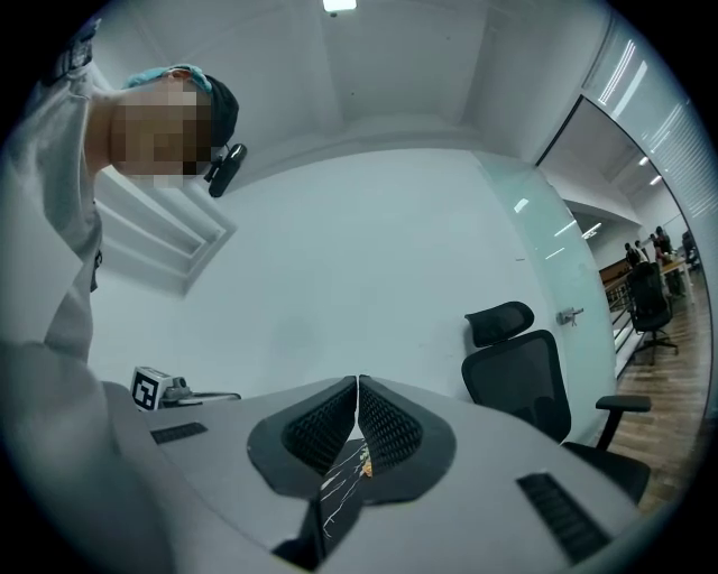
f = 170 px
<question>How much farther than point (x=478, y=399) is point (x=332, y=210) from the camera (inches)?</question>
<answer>By about 20.3 inches.</answer>
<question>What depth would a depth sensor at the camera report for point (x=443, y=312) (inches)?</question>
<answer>Maybe 30.7 inches.</answer>
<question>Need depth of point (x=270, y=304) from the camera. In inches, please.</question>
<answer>33.4 inches from the camera.</answer>
